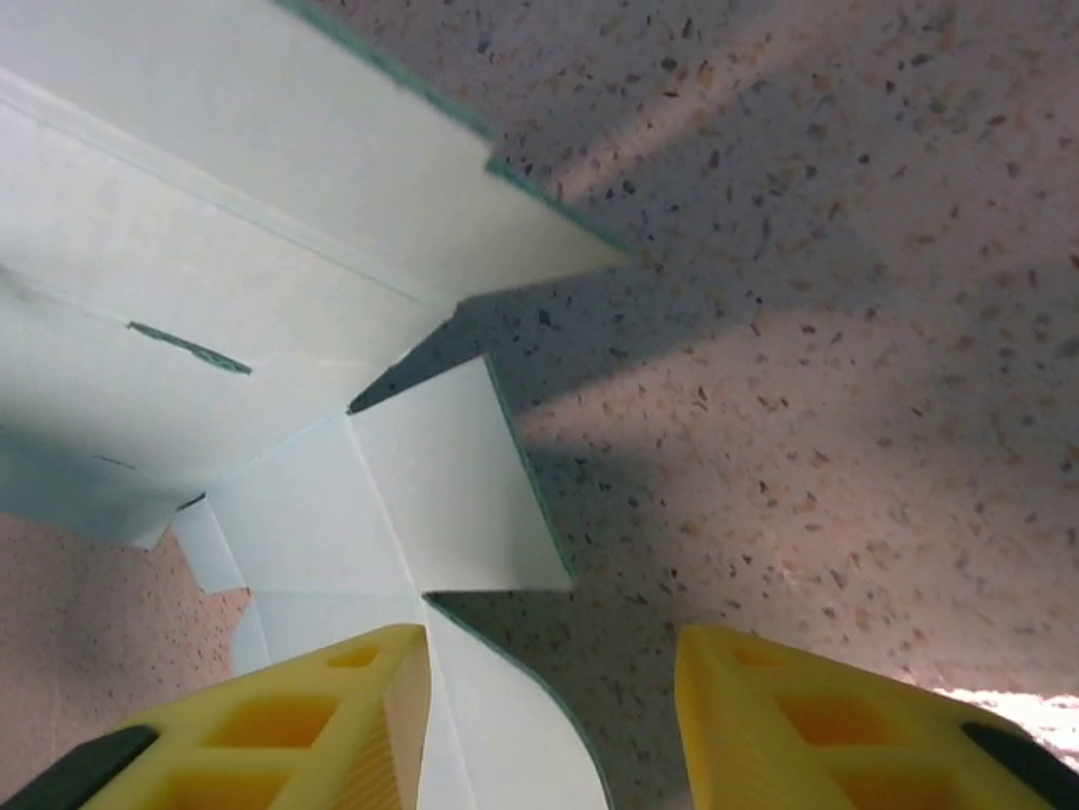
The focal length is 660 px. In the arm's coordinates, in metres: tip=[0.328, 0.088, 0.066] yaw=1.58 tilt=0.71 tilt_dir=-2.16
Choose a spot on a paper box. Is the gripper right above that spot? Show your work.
Paper box: pixel (248, 215)
Spot straight below the gripper: (706, 555)
Gap right in the image ≈ -0.023 m
Gap up in the image ≈ 0.059 m
Image right, in the arm's axes = (cos(yaw), sin(yaw)) = (cos(1.58), sin(1.58)) = (-0.009, 1.000)
Image up, in the arm's axes = (-sin(yaw), cos(yaw)) = (-1.000, -0.009)
Move = gap right * image right + gap up * image up = -0.023 * (-0.009, 1.000) + 0.059 * (-1.000, -0.009) = (-0.059, -0.024) m
New position = tip + move = (0.328, 0.088) + (-0.059, -0.024) = (0.269, 0.064) m
Length of the move = sqrt((-0.059)^2 + (-0.024)^2) = 0.064 m
Lined up (within 0.02 m)? 0.064 >= 0.02, so no
